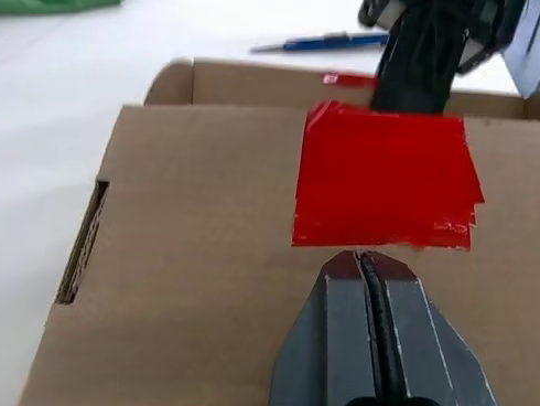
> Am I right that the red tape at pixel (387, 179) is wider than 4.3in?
No.
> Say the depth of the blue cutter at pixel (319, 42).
14.5in.
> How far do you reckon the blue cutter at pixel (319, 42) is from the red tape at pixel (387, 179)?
11.4in.
